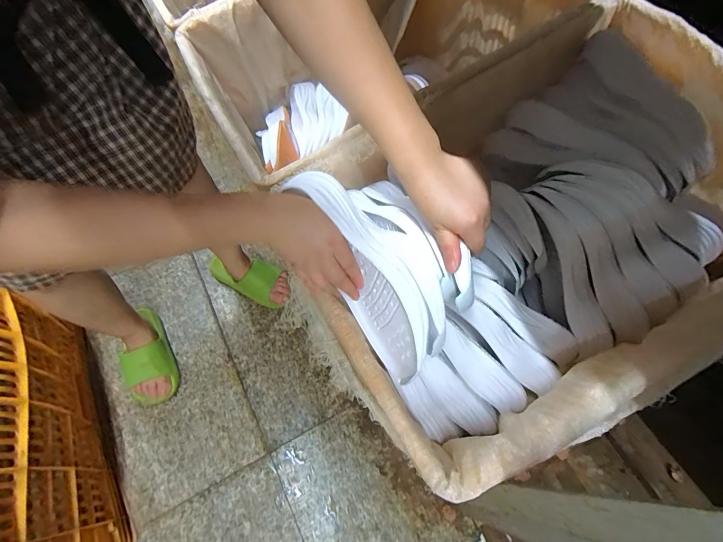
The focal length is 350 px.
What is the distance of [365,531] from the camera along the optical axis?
743 millimetres

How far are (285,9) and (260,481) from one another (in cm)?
84.6

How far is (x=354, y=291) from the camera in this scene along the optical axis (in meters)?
0.44

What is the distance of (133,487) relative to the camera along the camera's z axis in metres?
0.76

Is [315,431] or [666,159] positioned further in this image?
[315,431]

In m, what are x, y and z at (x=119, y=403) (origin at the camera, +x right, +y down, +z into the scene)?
(-0.570, 0.313, 0.833)

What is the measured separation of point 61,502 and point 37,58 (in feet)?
2.13

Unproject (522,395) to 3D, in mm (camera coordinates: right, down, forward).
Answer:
(218, 168, 479)

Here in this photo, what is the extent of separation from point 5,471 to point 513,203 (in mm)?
821

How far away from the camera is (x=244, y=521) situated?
2.430 ft

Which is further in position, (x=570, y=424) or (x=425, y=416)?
(x=425, y=416)

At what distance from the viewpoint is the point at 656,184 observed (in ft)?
1.80

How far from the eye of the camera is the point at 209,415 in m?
0.83

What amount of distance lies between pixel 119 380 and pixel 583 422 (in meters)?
0.96

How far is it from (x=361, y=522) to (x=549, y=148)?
0.82 m

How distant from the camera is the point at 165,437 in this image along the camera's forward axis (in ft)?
2.65

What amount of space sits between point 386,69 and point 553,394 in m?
0.38

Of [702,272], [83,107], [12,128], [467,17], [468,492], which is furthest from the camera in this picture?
[467,17]

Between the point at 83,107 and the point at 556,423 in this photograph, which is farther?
the point at 83,107

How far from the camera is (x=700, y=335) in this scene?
426 mm

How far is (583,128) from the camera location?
0.57m

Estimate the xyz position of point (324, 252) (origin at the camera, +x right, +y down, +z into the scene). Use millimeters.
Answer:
(-41, -21, 395)

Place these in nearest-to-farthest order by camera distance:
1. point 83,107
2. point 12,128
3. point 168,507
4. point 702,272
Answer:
point 12,128 → point 83,107 → point 702,272 → point 168,507
